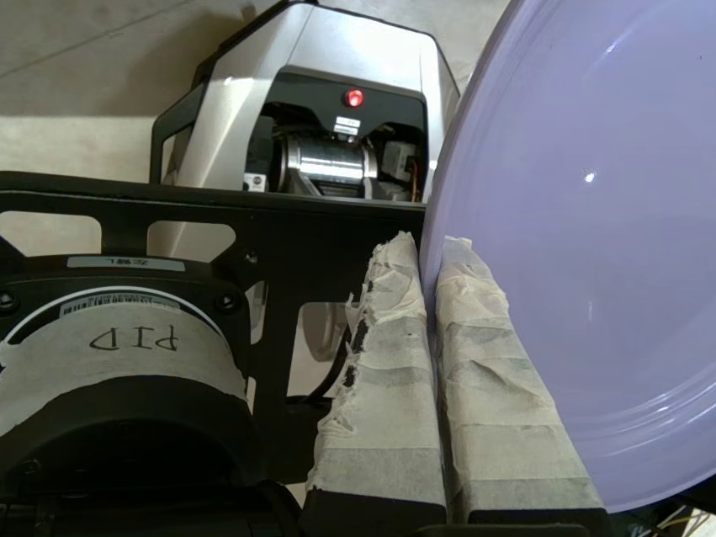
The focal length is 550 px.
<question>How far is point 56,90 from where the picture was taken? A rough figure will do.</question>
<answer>Roughly 91 centimeters.</answer>
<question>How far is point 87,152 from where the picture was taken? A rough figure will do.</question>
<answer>Roughly 96 centimeters.</answer>
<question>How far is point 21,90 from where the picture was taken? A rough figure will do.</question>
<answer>Roughly 88 centimeters.</answer>
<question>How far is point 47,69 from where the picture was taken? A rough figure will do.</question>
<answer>Roughly 89 centimeters.</answer>
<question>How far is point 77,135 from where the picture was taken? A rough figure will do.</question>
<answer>Roughly 94 centimeters.</answer>
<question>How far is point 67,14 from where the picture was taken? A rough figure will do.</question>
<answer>Roughly 86 centimeters.</answer>
